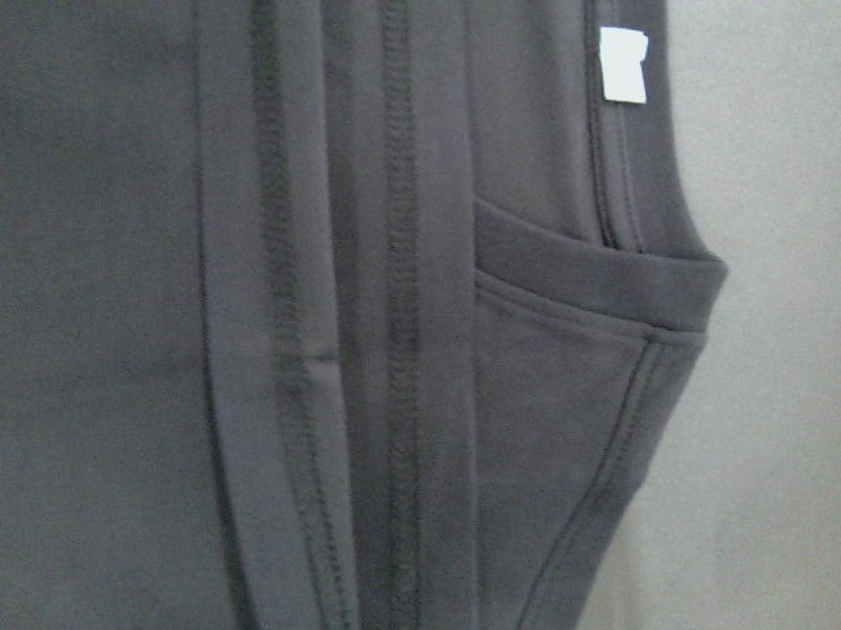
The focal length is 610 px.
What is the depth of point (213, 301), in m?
0.15
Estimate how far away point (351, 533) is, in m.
0.15
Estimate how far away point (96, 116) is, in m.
0.14
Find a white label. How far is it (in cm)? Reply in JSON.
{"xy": [623, 46], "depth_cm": 16.4}
